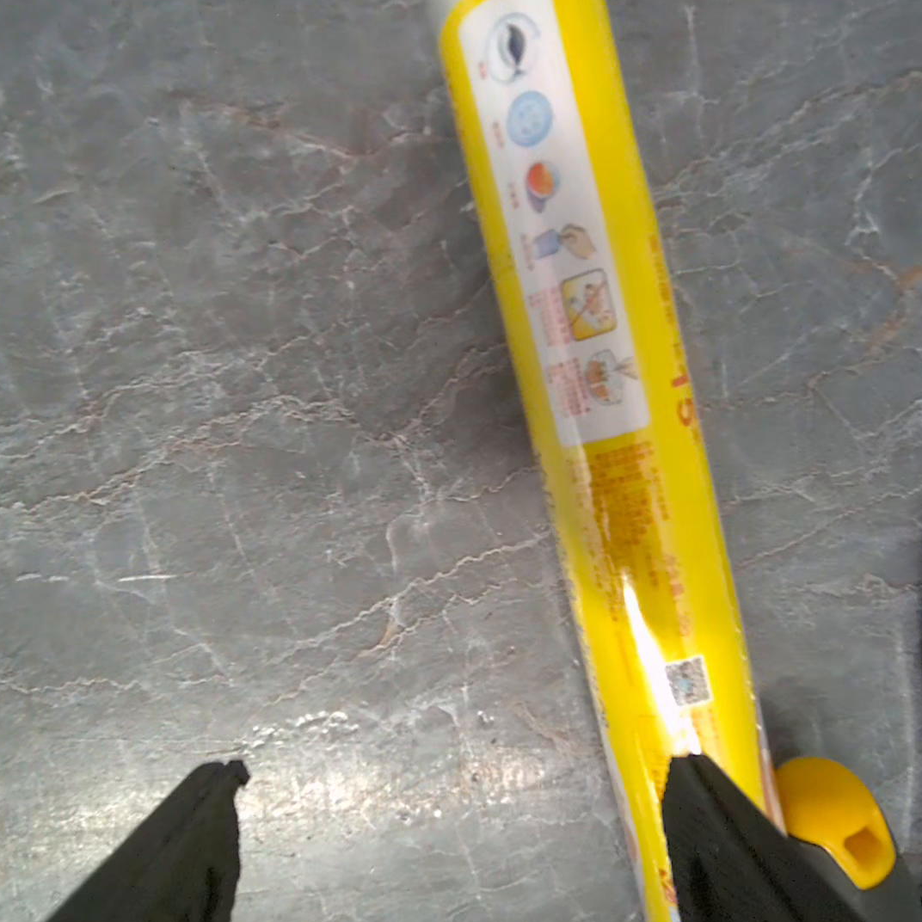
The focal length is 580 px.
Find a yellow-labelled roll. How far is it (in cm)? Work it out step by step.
Pixel: (565, 208)
Edge pixels: (549, 495), (705, 458)
Span in pixels = √((705 - 549)² + (495 - 458)²) = 160 px
Actual span ≈ 3.7 cm
Distance = focal length × actual span / span in pixels = 580 × 3.7 / 160 = 13.4 cm
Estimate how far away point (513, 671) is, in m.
0.171
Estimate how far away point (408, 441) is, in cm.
16.4
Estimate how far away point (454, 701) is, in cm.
17.1
